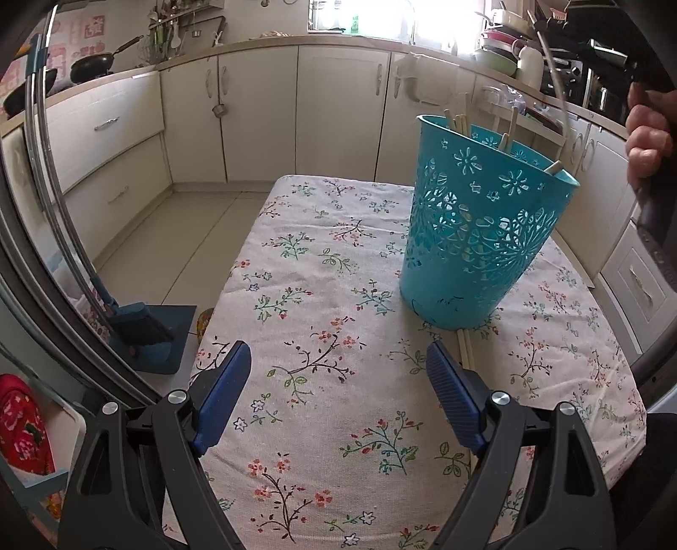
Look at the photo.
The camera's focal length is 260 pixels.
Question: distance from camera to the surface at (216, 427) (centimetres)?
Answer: Around 7.0 centimetres.

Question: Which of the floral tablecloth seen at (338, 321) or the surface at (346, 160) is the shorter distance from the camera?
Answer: The floral tablecloth seen at (338, 321).

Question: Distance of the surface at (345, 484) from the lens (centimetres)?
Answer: Around 12.1 centimetres.

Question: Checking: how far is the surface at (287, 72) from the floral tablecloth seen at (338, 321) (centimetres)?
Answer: Around 108.3 centimetres.

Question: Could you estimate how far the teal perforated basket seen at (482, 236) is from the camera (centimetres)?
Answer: Around 14.5 centimetres.

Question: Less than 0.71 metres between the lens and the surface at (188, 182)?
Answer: No.

